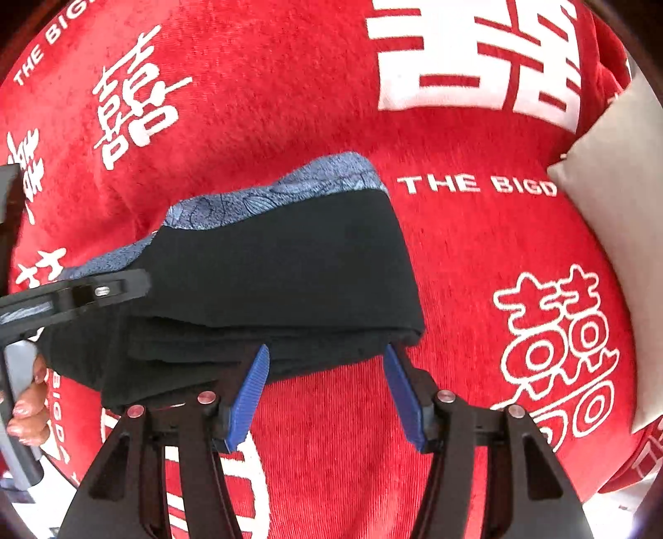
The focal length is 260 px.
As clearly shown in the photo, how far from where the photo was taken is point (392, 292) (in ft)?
0.499

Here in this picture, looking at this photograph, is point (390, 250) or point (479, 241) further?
point (479, 241)

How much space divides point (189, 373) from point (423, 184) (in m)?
0.282

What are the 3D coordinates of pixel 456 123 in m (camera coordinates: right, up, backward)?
(0.149, 0.182, -0.222)

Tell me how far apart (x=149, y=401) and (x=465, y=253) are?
12.36 inches

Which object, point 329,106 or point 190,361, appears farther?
point 329,106

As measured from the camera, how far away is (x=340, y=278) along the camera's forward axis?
15.8 centimetres

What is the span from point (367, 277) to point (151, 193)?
12.18 inches

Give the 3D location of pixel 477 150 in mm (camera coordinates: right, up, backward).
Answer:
(186, 161, -240)

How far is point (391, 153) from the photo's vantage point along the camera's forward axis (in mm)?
257

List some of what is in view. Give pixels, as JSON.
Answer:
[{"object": "beige cushion", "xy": [613, 232]}]

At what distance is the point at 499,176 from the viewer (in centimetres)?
23.3

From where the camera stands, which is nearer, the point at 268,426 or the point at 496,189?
the point at 268,426

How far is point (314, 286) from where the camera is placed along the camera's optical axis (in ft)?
0.517

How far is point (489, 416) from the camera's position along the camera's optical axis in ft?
0.213

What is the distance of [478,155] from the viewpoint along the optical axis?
241 mm

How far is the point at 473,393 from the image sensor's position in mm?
150

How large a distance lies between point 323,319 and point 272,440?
103 millimetres
